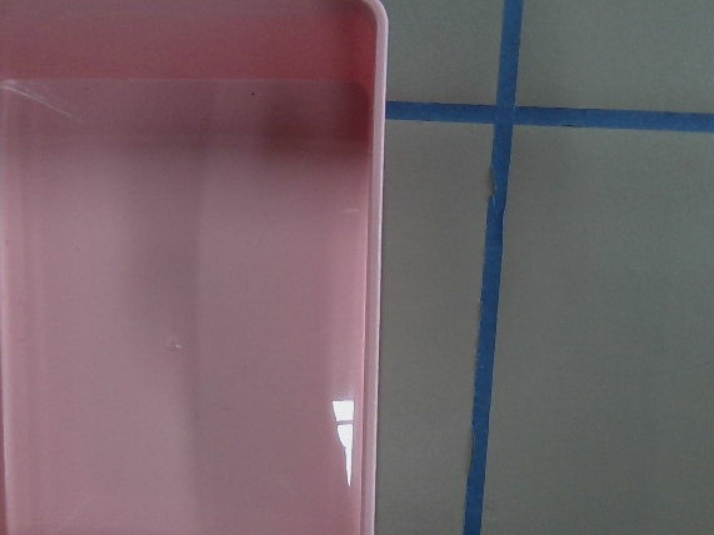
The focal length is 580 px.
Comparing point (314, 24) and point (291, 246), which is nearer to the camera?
point (314, 24)

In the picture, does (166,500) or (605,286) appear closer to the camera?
(605,286)

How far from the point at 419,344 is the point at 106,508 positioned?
218mm

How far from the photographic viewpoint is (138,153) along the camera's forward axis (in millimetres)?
336

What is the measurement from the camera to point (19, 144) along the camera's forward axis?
341 millimetres

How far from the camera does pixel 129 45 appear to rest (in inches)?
11.25

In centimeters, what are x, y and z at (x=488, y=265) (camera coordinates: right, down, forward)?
(7.5, -0.1, 33.1)

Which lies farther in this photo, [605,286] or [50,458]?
[50,458]

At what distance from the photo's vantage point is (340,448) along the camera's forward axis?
1.124ft

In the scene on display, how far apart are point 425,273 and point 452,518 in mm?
147

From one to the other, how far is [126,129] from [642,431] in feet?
1.132

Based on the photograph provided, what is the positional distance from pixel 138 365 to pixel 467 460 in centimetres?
20.4

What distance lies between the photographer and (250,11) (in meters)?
0.243

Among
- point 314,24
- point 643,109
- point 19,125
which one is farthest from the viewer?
point 19,125

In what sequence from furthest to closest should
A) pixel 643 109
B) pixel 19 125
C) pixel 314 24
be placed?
1. pixel 19 125
2. pixel 643 109
3. pixel 314 24

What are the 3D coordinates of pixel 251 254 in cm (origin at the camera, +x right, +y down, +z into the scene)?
(-6.1, -0.8, 33.7)

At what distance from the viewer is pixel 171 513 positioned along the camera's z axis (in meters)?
0.353

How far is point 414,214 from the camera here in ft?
1.087

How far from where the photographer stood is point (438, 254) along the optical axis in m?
0.332

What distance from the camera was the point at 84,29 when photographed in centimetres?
26.6

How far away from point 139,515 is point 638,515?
298 millimetres

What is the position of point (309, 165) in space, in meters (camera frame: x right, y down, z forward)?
(-0.027, -0.058, 0.331)

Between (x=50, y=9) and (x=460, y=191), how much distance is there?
8.58 inches
